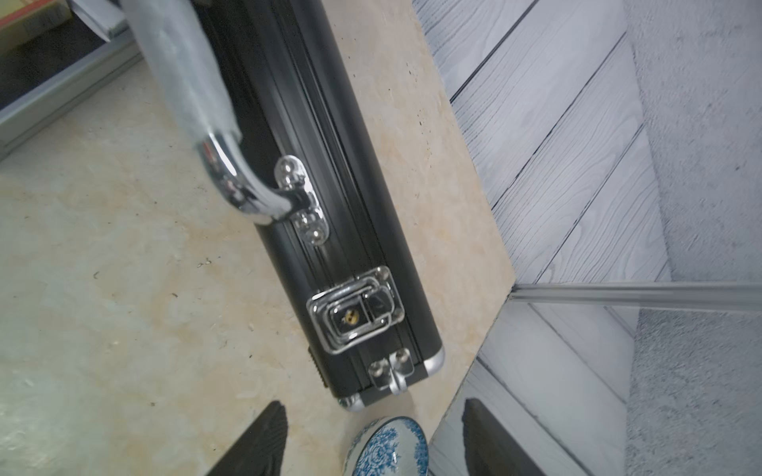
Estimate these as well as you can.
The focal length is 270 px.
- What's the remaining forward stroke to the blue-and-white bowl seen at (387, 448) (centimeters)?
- Looks like 11.9cm.
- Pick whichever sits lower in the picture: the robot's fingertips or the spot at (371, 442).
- The spot at (371, 442) is lower in the picture.
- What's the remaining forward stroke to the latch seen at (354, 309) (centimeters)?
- Looks like 3.5cm.
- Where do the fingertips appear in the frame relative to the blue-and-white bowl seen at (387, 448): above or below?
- The fingertips appear above the blue-and-white bowl seen at (387, 448) in the frame.
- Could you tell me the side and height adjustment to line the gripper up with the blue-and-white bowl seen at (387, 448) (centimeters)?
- It needs 1.1cm to the right and 23.7cm down.
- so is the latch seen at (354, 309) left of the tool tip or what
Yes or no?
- Yes.
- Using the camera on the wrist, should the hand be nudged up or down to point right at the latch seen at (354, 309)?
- It has to go up to point at the latch seen at (354, 309).
